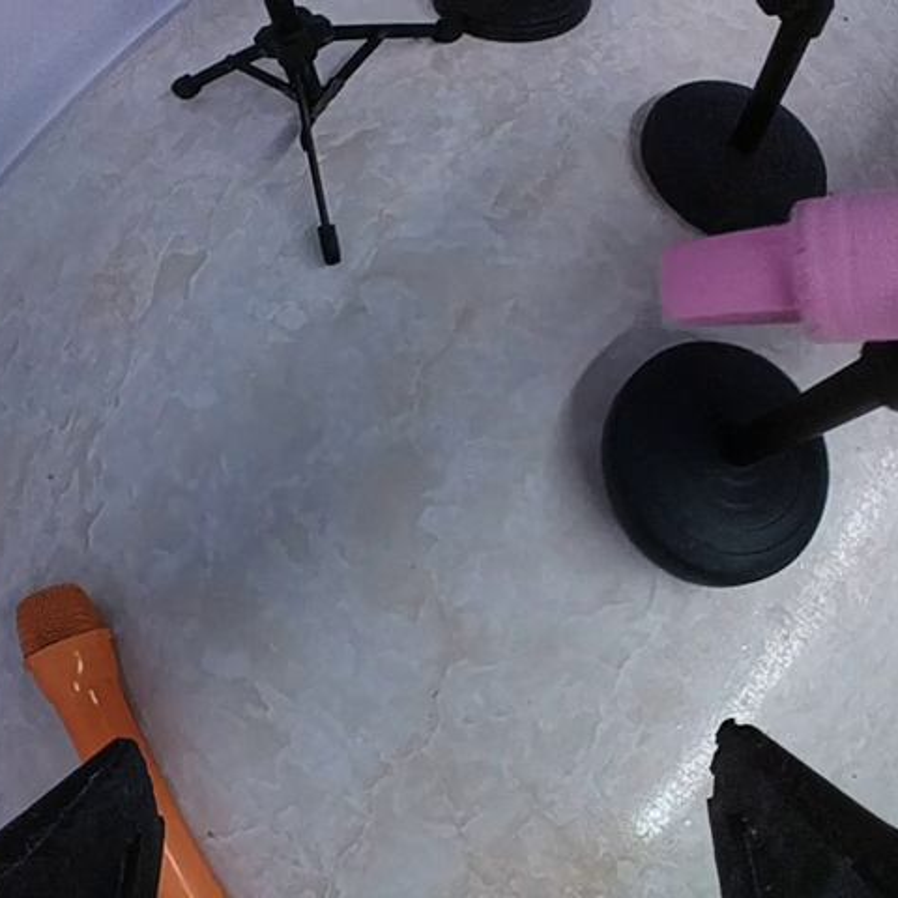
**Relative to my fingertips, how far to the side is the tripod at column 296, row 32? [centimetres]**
left: 6.6 cm

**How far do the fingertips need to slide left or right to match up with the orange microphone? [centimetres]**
left: 16.6 cm

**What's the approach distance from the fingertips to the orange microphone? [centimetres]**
~13.9 cm

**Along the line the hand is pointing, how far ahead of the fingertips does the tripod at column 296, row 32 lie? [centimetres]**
~29.5 cm

